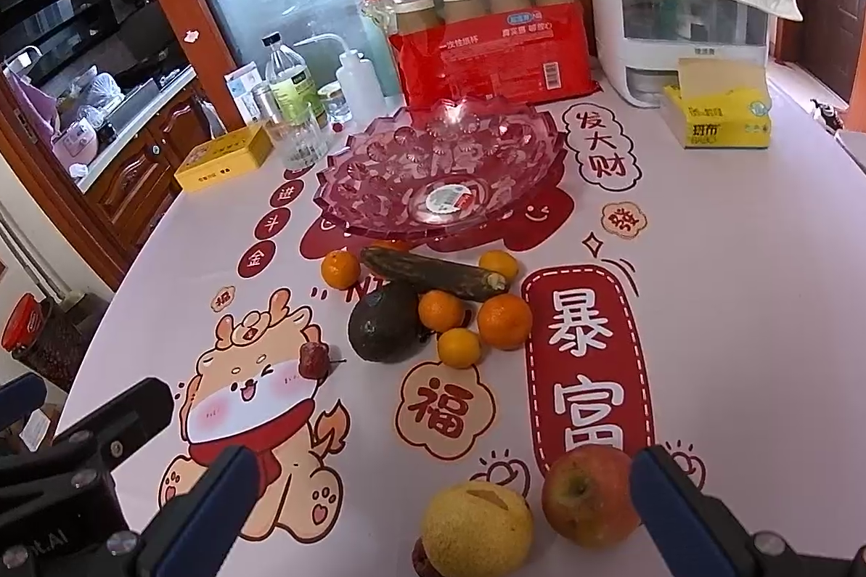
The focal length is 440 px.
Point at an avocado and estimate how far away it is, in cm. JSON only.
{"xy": [388, 332], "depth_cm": 35.6}
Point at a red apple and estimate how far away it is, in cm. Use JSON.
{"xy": [589, 509], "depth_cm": 22.7}
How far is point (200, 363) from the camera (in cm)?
43.9
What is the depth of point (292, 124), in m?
0.593
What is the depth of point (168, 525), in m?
0.071
